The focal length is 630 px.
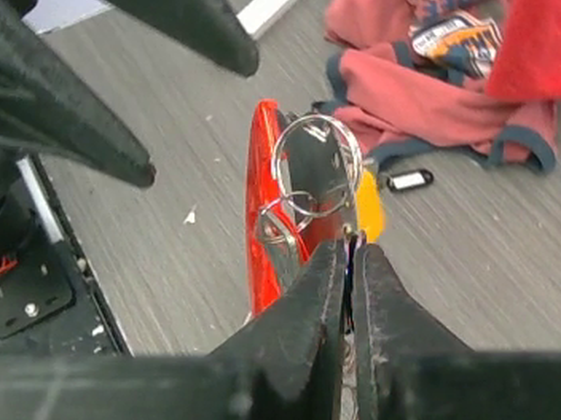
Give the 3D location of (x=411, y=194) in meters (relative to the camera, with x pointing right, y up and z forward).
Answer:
(0.128, 0.015, 0.601)

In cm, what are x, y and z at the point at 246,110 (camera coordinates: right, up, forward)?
(-3.5, 10.6, 67.3)

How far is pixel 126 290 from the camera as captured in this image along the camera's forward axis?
58.1 centimetres

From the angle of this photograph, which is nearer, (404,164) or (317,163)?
(317,163)

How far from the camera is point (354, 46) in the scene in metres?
0.685

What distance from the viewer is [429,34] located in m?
0.633

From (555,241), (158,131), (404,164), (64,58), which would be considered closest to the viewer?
(555,241)

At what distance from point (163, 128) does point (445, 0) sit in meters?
0.321

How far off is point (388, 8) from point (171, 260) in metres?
0.338

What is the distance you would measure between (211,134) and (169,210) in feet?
0.315

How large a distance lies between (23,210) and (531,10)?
1.509ft

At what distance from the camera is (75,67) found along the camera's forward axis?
2.382 feet

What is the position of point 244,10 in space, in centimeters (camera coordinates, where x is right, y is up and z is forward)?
(-4.1, 23.0, 72.0)

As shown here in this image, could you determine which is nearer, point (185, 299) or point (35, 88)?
point (35, 88)

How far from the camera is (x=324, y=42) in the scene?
71.5 centimetres

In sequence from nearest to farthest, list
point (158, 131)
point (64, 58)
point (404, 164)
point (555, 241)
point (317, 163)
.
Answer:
point (317, 163), point (555, 241), point (404, 164), point (158, 131), point (64, 58)

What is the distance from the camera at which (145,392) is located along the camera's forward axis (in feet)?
0.115

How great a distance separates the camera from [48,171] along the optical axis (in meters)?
0.657

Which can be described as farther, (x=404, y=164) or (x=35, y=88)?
(x=404, y=164)

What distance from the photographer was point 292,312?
0.098 m

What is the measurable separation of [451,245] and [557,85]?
172mm

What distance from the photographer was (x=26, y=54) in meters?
0.159

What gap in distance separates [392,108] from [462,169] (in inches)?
3.66
